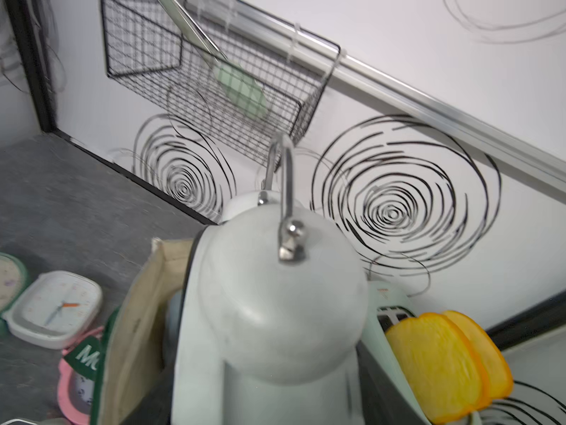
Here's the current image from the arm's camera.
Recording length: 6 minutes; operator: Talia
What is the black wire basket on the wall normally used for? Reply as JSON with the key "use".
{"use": "storing small items"}
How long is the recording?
6 minutes
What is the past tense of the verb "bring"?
Brought
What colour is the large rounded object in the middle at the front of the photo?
White
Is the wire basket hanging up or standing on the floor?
Hanging up
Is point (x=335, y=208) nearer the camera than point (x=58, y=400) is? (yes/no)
no
